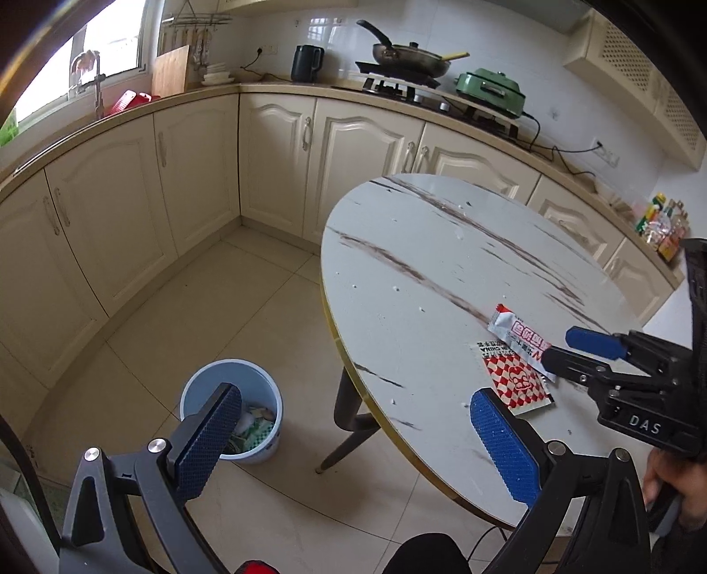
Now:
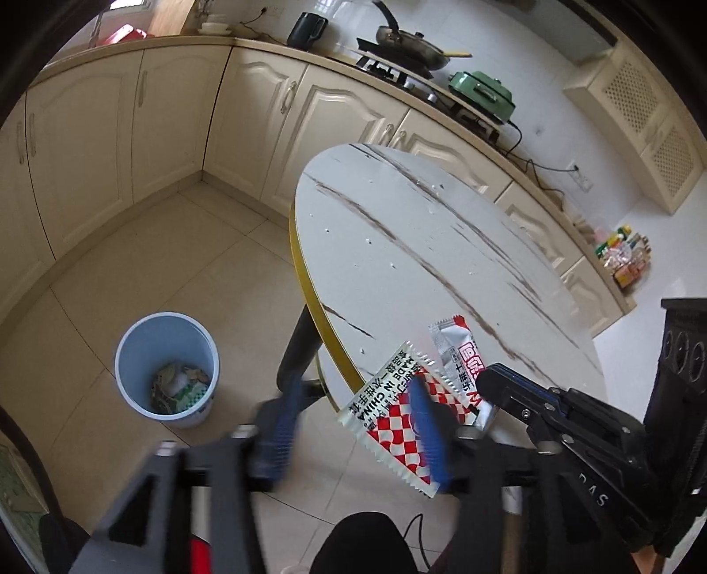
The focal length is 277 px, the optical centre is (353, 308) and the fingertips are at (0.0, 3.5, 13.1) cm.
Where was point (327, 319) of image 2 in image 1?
[359, 376]
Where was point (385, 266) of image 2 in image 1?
[414, 312]
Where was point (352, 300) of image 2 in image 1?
[382, 354]
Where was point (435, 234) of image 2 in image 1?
[465, 262]
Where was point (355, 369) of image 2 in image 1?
[387, 419]
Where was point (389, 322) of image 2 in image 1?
[419, 368]
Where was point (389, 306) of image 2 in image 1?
[419, 351]
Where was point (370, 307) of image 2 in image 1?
[399, 355]
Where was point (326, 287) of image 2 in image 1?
[357, 346]
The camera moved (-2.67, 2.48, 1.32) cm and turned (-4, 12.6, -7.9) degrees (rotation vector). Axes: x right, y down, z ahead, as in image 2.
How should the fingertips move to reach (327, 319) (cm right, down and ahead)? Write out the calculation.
Same point in image 1: (359, 376)
Lens distortion: small
Without the rotation = (359, 376) rotated by (4, -12.6, 7.9) degrees = (290, 353)
Disparity in x = 290 − 327 = -37 px
Pixels from centre = 290 − 353 = -63 px
Depth = (focal length × move right − pixels from centre × move ahead) ÷ disparity = (277 × (-2.67) − (-63) × 1.32) ÷ (-37) = (-739.59 − (-83.16)) ÷ (-37) = -656.43 ÷ (-37) = 17.7 cm
Right of the camera = (x − centre x) × depth ÷ focal length = (327 − 353) × 17.7 ÷ 277 = -1.7 cm
Down from the camera = (y − centre y) × depth ÷ focal length = (319 − 308) × 17.7 ÷ 277 = 0.7 cm
Offset = (right, down, depth) − fingertips = (-1.7, 0.7, 17.7) − (0.0, 3.5, 13.1) = (-1.7, -2.8, 4.6) cm
Between the fingers? no
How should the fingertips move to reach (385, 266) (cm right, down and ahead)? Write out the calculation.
Same point in image 1: (414, 312)
Lens distortion: small
Without the rotation = (414, 312) rotated by (4, -12.6, 7.9) degrees = (353, 297)
Disparity in x = 353 − 385 = -32 px
Pixels from centre = 353 − 353 = 0 px
Depth = (focal length × move right − pixels from centre × move ahead) ÷ disparity = (277 × (-2.67) − 0 × 1.32) ÷ (-32) = (-739.59 − 0) ÷ (-32) = -739.59 ÷ (-32) = 23.1 cm
Right of the camera = (x − centre x) × depth ÷ focal length = (385 − 353) × 23.1 ÷ 277 = 2.7 cm
Down from the camera = (y − centre y) × depth ÷ focal length = (266 − 308) × 23.1 ÷ 277 = -3.5 cm
Offset = (right, down, depth) − fingertips = (2.7, -3.5, 23.1) − (0.0, 3.5, 13.1) = (2.7, -7.0, 10.0) cm
Between the fingers? no
